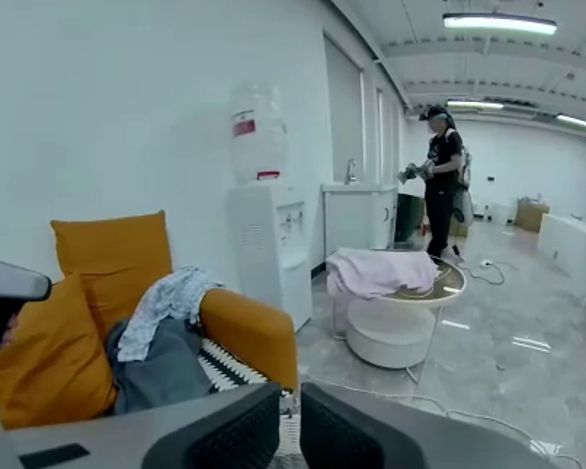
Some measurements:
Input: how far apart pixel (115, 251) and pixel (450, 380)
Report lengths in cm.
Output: about 143.0 centimetres
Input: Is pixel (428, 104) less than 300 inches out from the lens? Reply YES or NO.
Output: YES
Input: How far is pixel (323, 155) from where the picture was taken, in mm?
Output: about 1882 millimetres
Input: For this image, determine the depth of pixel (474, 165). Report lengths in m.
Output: about 4.156 metres
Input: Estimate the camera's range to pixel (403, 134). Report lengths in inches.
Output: about 186.9 inches
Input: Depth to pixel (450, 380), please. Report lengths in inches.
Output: about 28.9 inches
